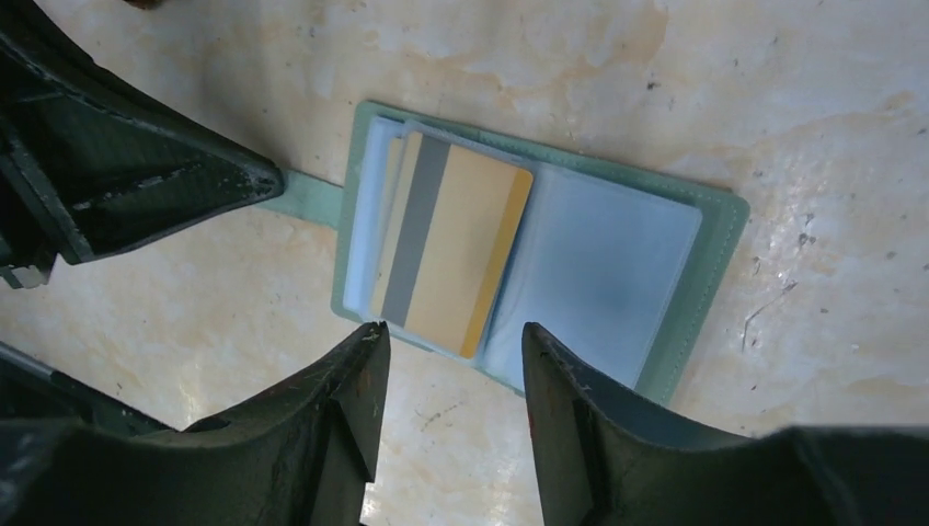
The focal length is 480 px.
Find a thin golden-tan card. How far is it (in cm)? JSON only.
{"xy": [462, 191], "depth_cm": 19.5}
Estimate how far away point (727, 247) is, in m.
0.169
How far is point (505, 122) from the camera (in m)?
0.187
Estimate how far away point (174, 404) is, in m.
0.323
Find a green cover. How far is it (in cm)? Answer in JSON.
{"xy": [724, 207], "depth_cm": 16.6}
